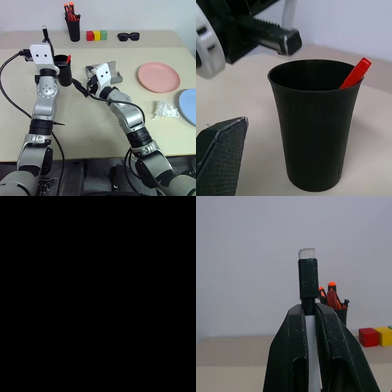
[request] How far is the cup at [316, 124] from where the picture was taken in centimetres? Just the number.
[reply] 17.9
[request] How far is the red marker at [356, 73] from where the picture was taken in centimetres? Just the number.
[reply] 18.1
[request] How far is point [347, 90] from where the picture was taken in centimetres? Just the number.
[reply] 16.8
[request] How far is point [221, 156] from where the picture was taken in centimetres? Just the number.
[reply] 7.3
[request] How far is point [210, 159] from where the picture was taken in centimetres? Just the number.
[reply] 6.6
